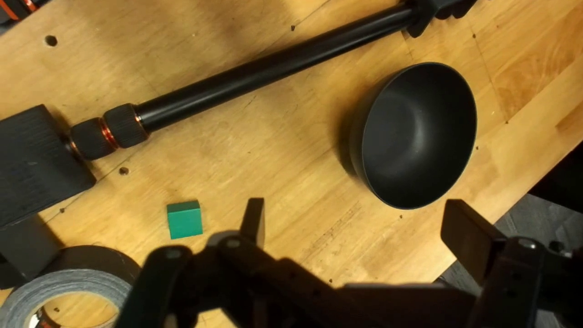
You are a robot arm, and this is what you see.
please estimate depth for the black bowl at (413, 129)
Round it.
45 centimetres.
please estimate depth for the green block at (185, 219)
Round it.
36 centimetres.
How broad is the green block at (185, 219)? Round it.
3 centimetres.
